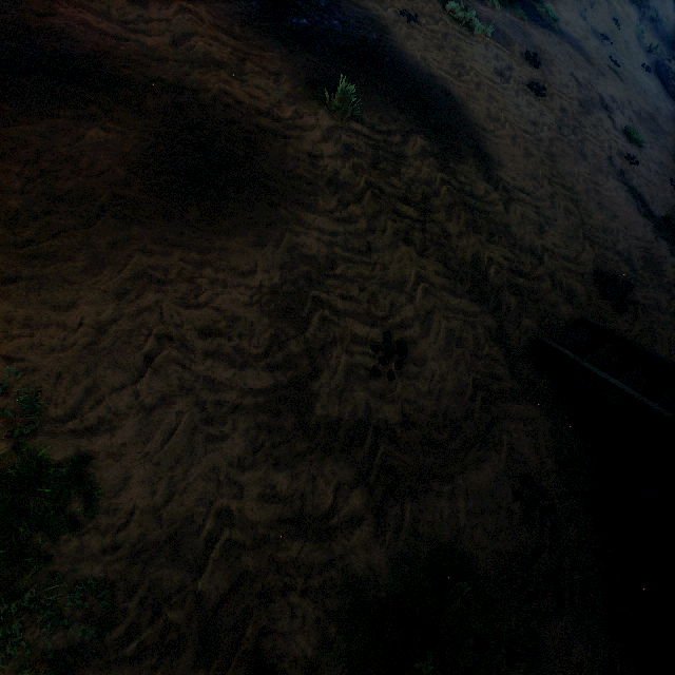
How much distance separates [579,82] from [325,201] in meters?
10.4

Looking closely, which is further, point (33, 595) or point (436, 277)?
point (436, 277)

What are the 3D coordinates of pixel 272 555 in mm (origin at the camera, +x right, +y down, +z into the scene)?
(-458, 1538, 2383)

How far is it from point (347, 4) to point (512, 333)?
632cm

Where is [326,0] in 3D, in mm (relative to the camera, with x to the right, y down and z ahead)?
(-186, -5667, 5676)

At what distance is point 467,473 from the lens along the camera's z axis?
3.28 m

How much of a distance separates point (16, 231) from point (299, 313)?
2265mm

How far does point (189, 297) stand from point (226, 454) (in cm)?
134

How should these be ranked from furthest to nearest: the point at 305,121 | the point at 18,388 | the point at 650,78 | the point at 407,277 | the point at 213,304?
the point at 650,78 > the point at 305,121 > the point at 407,277 > the point at 213,304 > the point at 18,388

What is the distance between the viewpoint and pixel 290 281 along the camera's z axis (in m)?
3.31

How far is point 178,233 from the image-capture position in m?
3.05

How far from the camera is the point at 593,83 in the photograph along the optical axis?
9930mm

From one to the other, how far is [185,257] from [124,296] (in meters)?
0.59

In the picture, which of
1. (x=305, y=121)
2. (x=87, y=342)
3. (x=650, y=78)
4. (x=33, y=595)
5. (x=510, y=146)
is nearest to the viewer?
(x=33, y=595)

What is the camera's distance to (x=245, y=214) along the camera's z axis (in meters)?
3.40

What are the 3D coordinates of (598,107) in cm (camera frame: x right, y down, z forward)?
(718, -634, 928)

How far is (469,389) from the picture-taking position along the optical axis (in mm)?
3662

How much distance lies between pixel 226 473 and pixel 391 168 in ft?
13.9

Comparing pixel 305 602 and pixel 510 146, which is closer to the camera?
pixel 305 602

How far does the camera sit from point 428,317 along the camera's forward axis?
12.7ft

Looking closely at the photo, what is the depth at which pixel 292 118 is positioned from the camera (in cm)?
424

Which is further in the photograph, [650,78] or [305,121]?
[650,78]

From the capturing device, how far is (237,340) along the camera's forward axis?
2873mm
